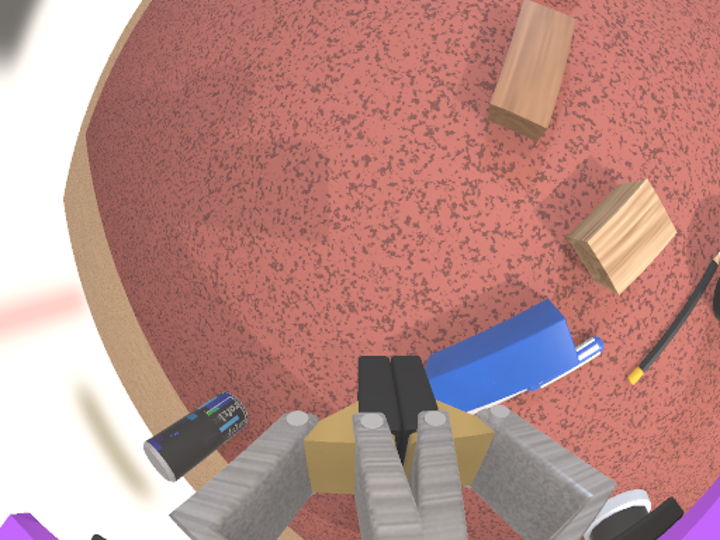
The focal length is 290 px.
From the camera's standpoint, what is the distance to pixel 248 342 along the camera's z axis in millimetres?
286

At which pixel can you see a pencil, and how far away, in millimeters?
(677,322), 125 millimeters

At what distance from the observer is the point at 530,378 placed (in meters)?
0.15

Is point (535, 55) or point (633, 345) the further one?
point (633, 345)

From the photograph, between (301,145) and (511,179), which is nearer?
(511,179)

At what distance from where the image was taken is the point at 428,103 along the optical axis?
18.2 cm

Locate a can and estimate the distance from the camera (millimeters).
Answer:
(196, 436), 237 millimeters

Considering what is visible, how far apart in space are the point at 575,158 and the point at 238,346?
0.36m

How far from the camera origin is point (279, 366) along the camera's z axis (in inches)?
10.81

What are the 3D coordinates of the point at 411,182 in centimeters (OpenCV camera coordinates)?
(3.7, -6.3, 19.8)

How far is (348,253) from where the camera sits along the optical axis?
0.23m

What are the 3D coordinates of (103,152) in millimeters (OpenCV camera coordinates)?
(-519, -237, 388)

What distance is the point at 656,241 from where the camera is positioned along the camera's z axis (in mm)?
106

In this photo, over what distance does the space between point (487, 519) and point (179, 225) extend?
1.645 feet

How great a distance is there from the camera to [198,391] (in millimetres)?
350

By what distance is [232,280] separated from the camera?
27.8cm

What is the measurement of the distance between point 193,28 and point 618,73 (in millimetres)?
484

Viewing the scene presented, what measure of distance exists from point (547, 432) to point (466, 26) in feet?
1.11

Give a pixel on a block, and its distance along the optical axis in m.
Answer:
[623,235], 0.115 m

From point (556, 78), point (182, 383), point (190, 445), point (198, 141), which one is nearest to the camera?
point (556, 78)
